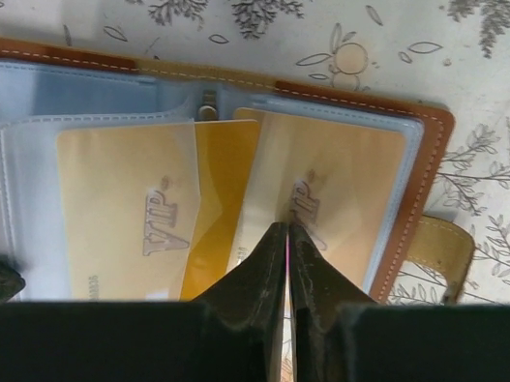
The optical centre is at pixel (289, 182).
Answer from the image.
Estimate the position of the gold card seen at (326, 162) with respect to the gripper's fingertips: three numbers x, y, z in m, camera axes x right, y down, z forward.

(0.013, -0.025, -0.011)

